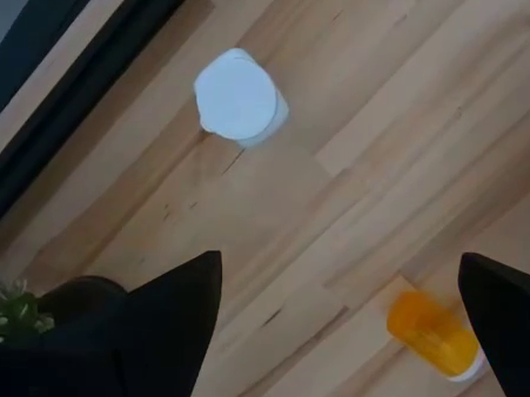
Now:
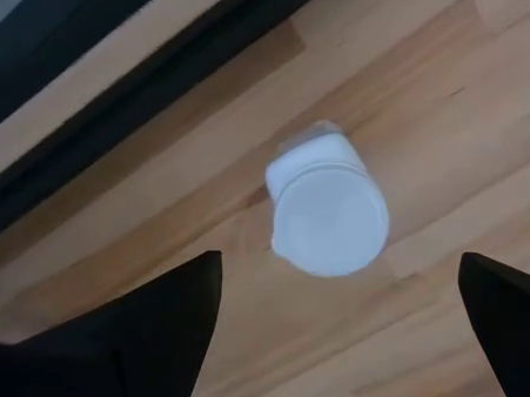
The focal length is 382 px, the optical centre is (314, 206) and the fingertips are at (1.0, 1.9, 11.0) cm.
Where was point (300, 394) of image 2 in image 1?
[281, 295]
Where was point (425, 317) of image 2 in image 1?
[364, 205]
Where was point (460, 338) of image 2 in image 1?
[396, 219]
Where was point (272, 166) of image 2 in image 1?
[198, 83]
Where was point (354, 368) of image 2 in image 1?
[319, 262]
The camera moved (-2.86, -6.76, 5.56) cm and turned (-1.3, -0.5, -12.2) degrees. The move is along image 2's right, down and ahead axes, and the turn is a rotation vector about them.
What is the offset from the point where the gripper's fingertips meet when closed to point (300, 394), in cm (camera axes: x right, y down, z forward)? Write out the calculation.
Same point in image 1: (281, 295)
Lens distortion: small
Without the rotation = (281, 295) rotated by (1.3, 0.5, 12.2) degrees = (267, 277)
Shift in y = 277 - 394 = -117 px
Pixels from centre = 277 - 206 = 71 px
Depth = (focal length * move down - pixels from centre * move ahead) / shift = (382 * (-6.76) - 71 * 5.56) / (-117) = (-2582.32 - 394.76) / (-117) = -2977.08 / (-117) = 25.4 cm
Right of the camera = (x - centre x) * depth / focal length = (300 - 314) * 25.4 / 382 = -0.9 cm
Down from the camera = (y - centre y) * depth / focal length = (394 - 206) * 25.4 / 382 = 12.5 cm
From the fingertips = (right, down, depth) - fingertips = (-0.9, 12.5, 25.4) - (1.0, 1.9, 11.0) = (-1.9, 10.6, 14.4) cm
Between the fingers? no
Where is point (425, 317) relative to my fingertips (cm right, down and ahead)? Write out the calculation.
Same point in image 1: (364, 205)
Lens distortion: small
Without the rotation = (364, 205) rotated by (1.3, 0.5, 12.2) degrees = (367, 207)
Shift in y = 207 - 317 = -110 px
Pixels from centre = 207 - 206 = 1 px
Depth = (focal length * move down - pixels from centre * move ahead) / shift = (382 * (-6.76) - 1 * 5.56) / (-110) = (-2582.32 - 5.56) / (-110) = -2587.88 / (-110) = 23.5 cm
Right of the camera = (x - centre x) * depth / focal length = (425 - 314) * 23.5 / 382 = 6.8 cm
Down from the camera = (y - centre y) * depth / focal length = (317 - 206) * 23.5 / 382 = 6.8 cm
From the fingertips = (right, down, depth) - fingertips = (6.8, 6.8, 23.5) - (1.0, 1.9, 11.0) = (5.8, 4.9, 12.5) cm
Between the fingers? no
